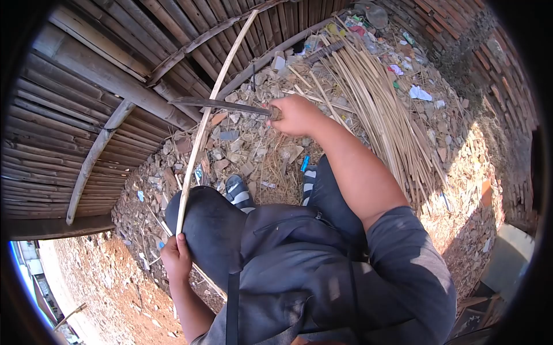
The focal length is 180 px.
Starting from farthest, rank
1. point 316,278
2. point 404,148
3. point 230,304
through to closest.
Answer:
point 404,148, point 316,278, point 230,304

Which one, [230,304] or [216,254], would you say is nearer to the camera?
[230,304]

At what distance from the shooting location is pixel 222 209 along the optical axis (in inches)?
16.29

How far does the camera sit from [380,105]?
68.7 cm

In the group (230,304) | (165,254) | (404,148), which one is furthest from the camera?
(404,148)

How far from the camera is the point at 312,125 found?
330 mm

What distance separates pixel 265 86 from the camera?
77.9 centimetres

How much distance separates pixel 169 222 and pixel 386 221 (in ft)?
1.576

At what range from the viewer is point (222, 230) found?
1.252 feet

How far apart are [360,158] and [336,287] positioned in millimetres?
214

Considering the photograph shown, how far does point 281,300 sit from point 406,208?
262 millimetres

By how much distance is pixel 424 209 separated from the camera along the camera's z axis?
25.91 inches

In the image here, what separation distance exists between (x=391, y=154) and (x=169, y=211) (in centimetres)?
86.6

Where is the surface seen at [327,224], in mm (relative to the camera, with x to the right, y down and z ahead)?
(119, 122, 367)

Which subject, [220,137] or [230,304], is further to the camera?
[220,137]

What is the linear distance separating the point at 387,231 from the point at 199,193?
0.399 m

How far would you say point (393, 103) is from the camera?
66.6 centimetres

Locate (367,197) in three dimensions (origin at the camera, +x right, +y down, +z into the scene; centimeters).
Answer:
(16.7, 5.0, 28.3)

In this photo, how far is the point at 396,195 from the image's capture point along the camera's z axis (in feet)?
0.844

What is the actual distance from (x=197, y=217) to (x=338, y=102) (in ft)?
2.427

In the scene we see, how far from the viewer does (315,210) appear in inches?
14.98

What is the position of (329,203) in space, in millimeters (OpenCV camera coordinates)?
(129, 77, 392)
